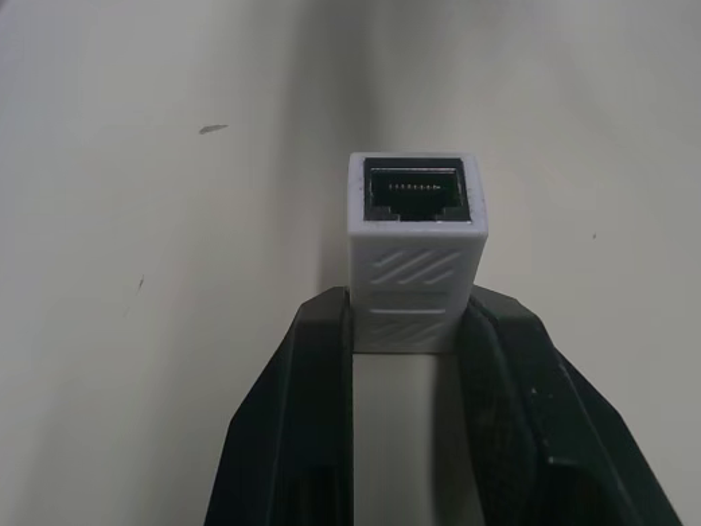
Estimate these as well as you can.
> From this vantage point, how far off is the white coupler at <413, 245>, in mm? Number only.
76
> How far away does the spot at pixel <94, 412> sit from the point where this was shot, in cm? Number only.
10.1
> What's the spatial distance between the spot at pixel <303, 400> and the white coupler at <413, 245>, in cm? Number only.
2.7
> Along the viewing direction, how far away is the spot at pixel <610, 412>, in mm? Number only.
64
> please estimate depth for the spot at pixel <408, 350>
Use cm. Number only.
9.9
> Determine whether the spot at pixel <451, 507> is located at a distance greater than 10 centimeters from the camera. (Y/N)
N.
